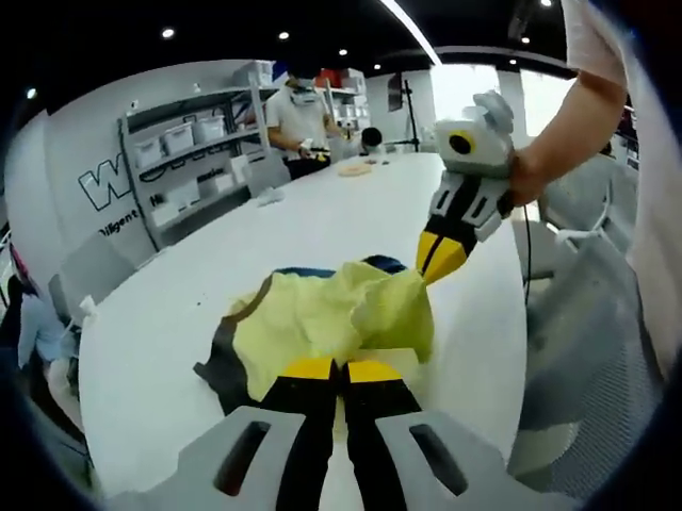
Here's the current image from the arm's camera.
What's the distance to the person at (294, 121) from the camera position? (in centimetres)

130.7 cm

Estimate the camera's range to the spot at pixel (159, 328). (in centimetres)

35.5 cm

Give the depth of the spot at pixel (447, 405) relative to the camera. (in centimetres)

19.1 cm

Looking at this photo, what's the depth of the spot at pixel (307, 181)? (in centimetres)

127.3 cm

